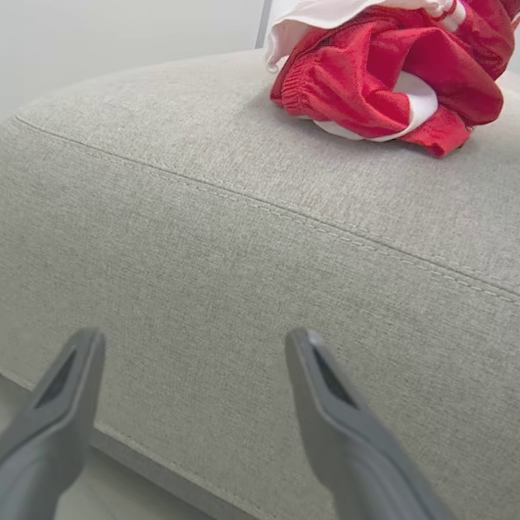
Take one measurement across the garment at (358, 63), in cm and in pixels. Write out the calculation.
Actual size ~ 15.7 cm
Edges: (267, 63), (506, 63)
Size in the image = 506 - 267 = 239 px
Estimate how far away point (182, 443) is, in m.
0.351
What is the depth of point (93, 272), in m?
0.317
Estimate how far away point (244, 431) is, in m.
0.316
